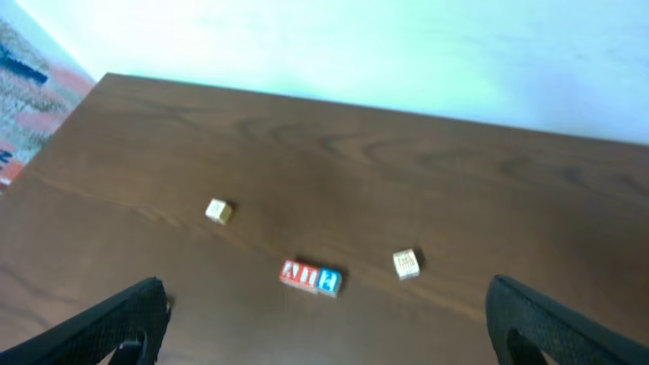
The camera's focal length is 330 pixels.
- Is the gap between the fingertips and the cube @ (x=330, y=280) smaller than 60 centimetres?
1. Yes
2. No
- 1.
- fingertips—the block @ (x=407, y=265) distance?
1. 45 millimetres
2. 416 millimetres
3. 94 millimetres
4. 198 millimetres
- 2.
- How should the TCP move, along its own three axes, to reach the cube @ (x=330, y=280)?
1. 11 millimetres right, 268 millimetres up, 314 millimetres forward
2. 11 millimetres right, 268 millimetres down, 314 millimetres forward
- 2.
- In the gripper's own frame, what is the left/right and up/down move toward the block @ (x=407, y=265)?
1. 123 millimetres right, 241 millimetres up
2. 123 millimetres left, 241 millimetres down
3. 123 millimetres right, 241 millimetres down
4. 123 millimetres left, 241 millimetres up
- 3.
